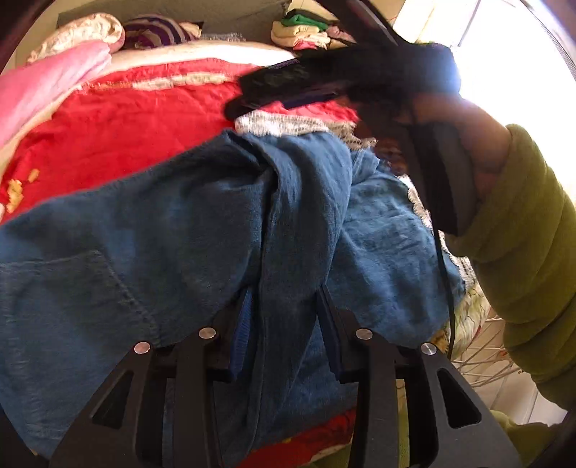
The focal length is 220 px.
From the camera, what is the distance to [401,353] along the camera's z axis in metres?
0.065

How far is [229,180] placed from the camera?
0.468 feet

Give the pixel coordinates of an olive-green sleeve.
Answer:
(529, 234)

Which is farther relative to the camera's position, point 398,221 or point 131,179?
point 398,221

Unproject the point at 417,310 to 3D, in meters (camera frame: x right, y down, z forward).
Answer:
(0.104, 0.058, 0.145)

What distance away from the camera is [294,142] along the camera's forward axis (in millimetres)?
176

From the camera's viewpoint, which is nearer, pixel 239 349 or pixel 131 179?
pixel 239 349

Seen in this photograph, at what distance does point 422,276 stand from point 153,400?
0.200 meters

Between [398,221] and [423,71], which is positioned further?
[398,221]

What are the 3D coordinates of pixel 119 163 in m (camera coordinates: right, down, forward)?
(-0.146, -0.064, 0.145)

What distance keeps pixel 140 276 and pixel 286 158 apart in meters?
0.127

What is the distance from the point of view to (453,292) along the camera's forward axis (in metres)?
0.167

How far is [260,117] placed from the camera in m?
0.241

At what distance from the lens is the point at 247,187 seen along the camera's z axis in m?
0.131

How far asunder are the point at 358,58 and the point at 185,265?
14.0 cm

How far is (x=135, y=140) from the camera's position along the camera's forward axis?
6.53 inches

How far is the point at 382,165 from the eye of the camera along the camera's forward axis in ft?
0.815

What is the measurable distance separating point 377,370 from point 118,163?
223 millimetres
